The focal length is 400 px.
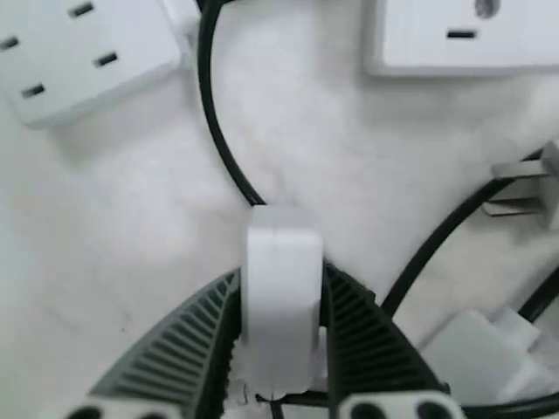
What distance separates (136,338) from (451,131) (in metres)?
0.117

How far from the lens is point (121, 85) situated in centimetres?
10.0

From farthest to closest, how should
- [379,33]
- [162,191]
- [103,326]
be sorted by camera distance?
[103,326] → [162,191] → [379,33]

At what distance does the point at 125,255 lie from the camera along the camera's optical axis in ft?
0.396

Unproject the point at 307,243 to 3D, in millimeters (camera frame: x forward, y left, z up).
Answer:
(102, -9, -10)

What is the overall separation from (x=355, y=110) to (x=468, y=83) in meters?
0.029

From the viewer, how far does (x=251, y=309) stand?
0.350ft

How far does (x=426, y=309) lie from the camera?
0.127 m

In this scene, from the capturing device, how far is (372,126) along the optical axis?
10.4 cm

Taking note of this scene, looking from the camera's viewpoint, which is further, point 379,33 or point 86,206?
point 86,206

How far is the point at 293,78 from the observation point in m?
0.100

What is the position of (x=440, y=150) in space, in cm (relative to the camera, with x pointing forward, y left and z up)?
(10.7, -4.6, 1.4)

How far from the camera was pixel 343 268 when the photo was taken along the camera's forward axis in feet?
0.399

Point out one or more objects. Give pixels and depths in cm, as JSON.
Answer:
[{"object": "worktop", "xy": [132, 219], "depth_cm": 11.6}, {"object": "white outlet block", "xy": [79, 44], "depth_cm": 9.6}]

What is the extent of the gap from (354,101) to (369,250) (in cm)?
4.5

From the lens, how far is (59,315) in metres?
0.131

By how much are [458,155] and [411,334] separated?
6.1cm
